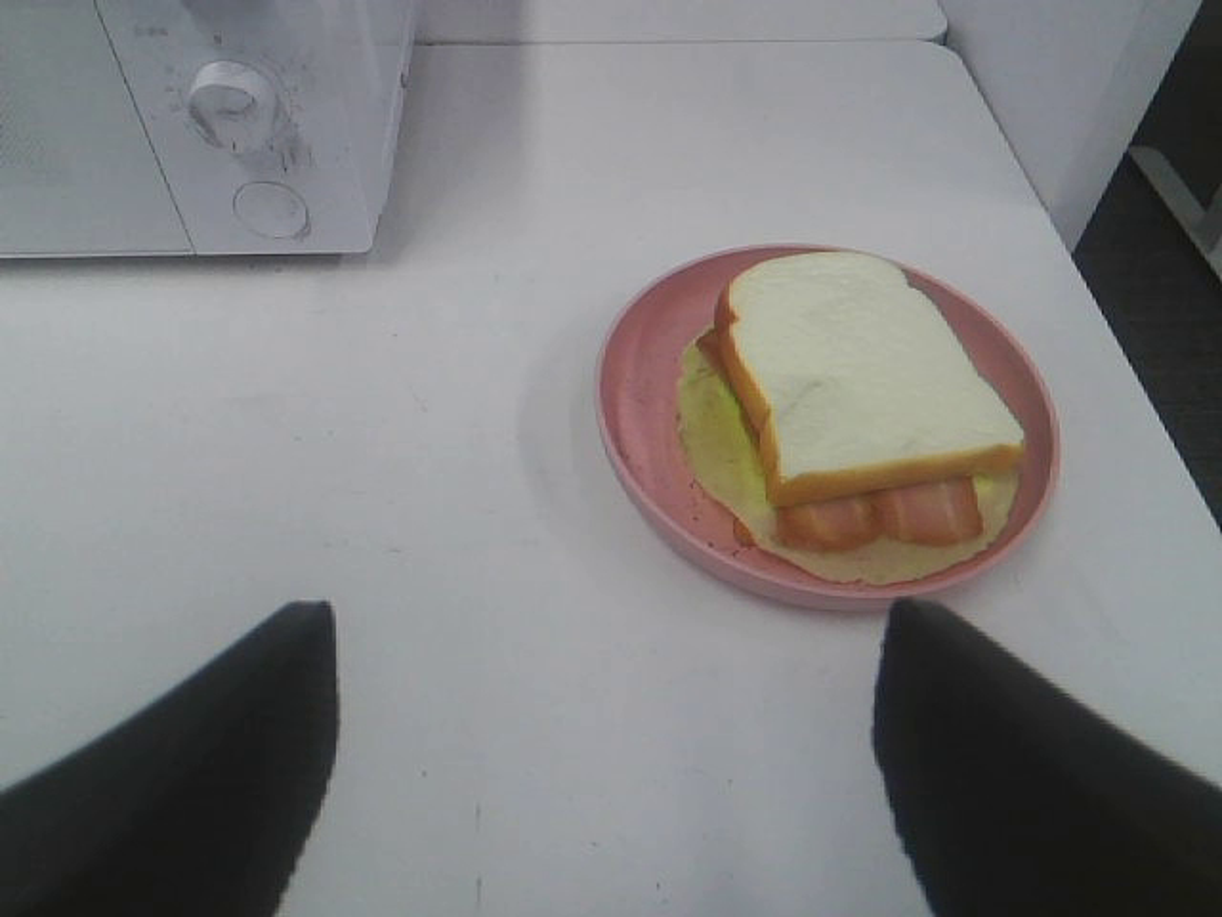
[request] Which way do you tap the sandwich, right or left in this view, to open the gap between it and the round button near (273, 211)?
[reply] Right
[request] Suppose the picture is rotated 270 degrees clockwise. Is the knob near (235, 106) then in the bottom or top half?
[reply] Bottom
[request] If you scanned the image starting at its left edge, which would you reach last, the sandwich or the knob?
[reply] The sandwich
[request] If you had to point to where the round button near (273, 211) isn't, would you point left or right of centre?
[reply] Right
